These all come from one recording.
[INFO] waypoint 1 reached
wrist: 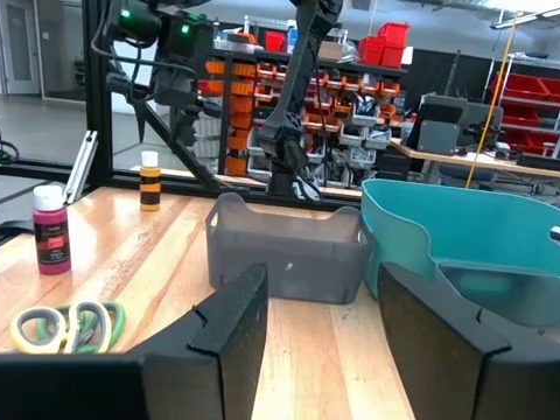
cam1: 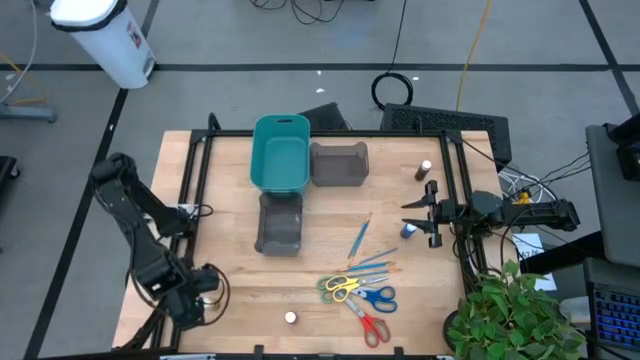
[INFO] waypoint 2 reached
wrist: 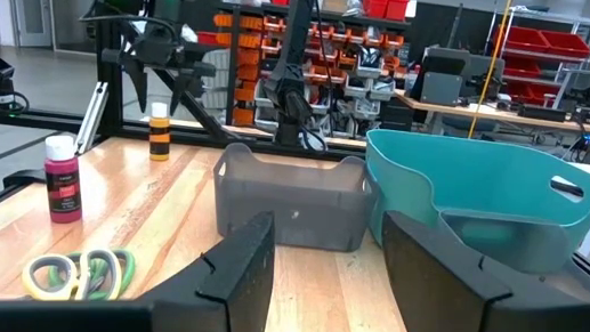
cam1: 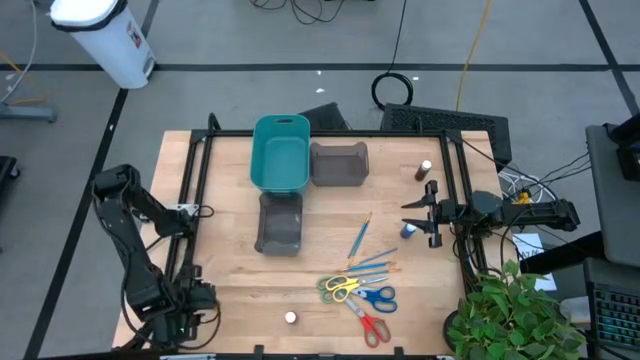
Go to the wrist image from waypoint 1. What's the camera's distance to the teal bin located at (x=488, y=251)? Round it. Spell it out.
Sixty-one centimetres.
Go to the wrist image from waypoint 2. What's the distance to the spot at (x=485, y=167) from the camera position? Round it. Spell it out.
Sixty-one centimetres.
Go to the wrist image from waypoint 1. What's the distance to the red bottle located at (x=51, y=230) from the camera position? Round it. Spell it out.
Forty-two centimetres.
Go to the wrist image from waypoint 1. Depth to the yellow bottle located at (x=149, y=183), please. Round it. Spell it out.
Sixty-six centimetres.
